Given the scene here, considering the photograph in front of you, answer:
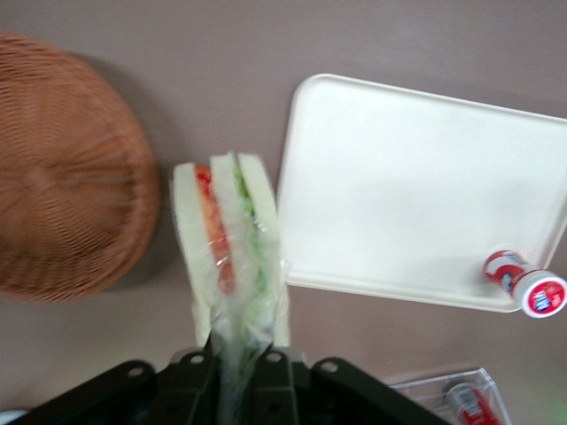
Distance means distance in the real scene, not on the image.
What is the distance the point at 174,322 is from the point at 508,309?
48.4 cm

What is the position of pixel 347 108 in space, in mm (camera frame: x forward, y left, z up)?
(403, -73, 127)

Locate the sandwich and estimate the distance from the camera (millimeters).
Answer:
(229, 243), 150 millimeters

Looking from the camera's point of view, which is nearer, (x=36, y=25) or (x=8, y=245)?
(x=36, y=25)

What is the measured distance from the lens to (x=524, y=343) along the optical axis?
51.6 centimetres

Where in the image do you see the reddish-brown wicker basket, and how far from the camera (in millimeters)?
[66, 173], 406 millimeters

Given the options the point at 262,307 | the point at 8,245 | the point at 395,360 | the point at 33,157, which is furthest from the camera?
the point at 395,360

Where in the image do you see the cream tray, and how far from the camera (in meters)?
(416, 189), 0.436 meters

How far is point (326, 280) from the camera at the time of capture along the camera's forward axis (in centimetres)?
47.3

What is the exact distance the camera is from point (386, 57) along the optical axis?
38.8cm

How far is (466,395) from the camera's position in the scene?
0.533 metres

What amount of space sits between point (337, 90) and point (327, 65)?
0.098 ft

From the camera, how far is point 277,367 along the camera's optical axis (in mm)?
111

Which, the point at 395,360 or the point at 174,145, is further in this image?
the point at 395,360

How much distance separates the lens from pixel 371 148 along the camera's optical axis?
0.418m

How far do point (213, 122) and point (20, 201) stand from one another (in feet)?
0.834

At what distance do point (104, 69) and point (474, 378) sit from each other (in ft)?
2.201

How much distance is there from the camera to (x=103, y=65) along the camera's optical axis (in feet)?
1.257

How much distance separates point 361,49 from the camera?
1.262 ft

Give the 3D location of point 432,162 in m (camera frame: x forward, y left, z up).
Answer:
(0.425, -0.182, 0.068)
